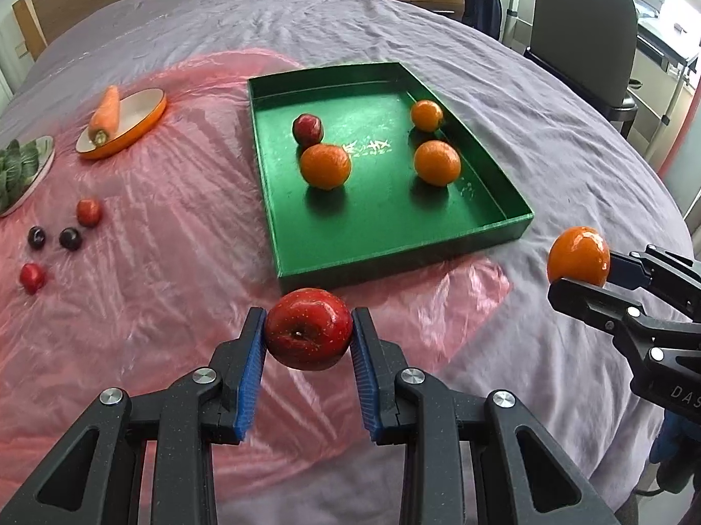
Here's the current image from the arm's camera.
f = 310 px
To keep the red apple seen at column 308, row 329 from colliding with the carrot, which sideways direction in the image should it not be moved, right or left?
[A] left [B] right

[A] left

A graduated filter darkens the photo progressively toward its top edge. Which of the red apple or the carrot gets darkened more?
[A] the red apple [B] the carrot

[B] the carrot

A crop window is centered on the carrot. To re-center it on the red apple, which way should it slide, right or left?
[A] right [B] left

[A] right

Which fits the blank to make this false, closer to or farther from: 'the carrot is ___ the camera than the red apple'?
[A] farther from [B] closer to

[B] closer to

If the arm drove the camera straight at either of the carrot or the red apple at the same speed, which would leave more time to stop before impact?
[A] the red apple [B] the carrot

[B] the carrot

